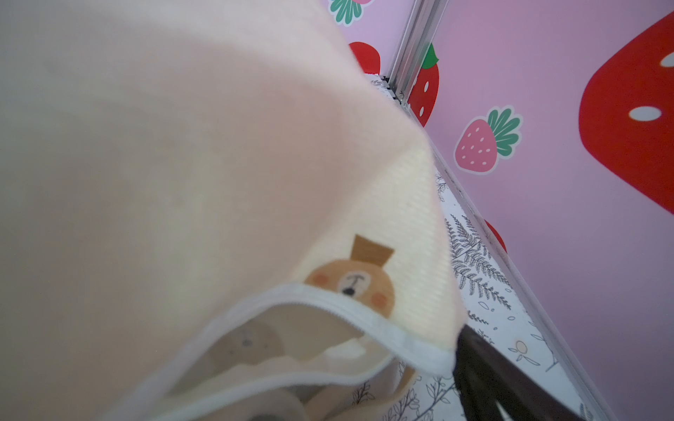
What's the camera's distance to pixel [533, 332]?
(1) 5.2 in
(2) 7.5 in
2

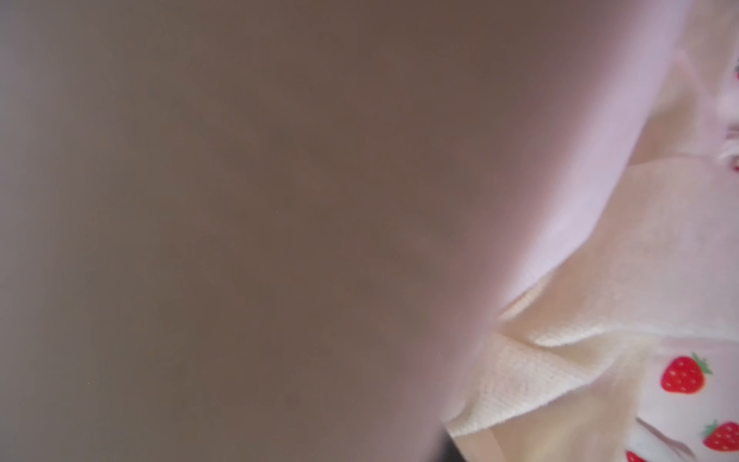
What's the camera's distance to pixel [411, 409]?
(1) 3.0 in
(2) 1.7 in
1

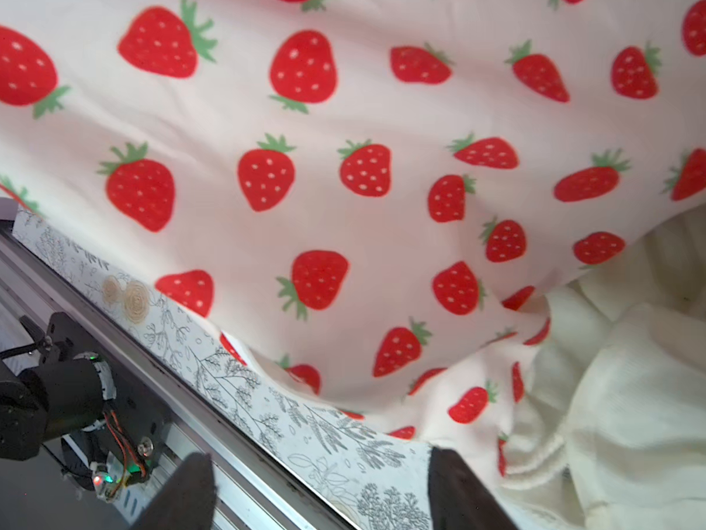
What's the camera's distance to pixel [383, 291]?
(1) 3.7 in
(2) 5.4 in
2

